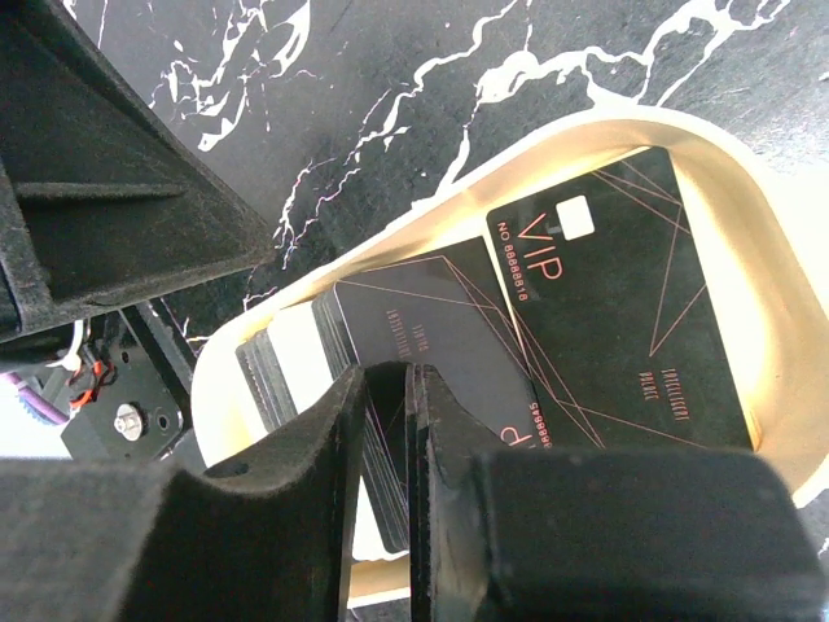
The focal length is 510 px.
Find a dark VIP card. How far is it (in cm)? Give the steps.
Location: (597, 252)
Edge pixels: (526, 349), (708, 295)
Size in the image = √((708 - 526)² + (349 - 295)²) = 190 px
Physical size ≈ 5.1 cm
Depth = focal length · physical size / size in the image = 510 · 5.1 / 190 = 13.7 cm
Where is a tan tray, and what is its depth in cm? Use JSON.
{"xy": [767, 277], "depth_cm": 12.4}
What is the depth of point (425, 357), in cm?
15.4
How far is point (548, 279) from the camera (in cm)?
15.1
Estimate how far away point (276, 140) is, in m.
0.206
